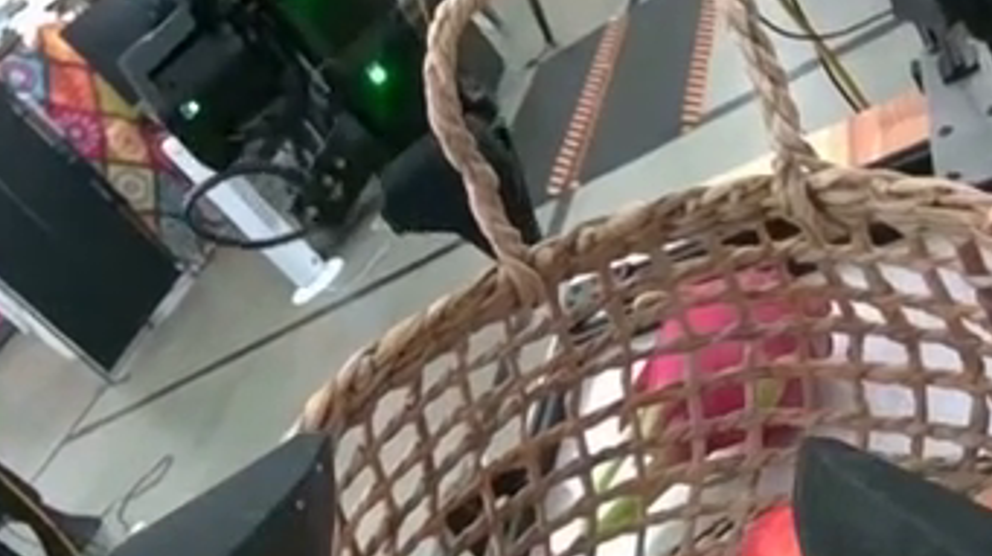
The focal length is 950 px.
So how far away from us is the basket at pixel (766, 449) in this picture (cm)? 44.4 centimetres
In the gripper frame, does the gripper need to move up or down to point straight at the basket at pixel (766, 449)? down
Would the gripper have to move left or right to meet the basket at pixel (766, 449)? right
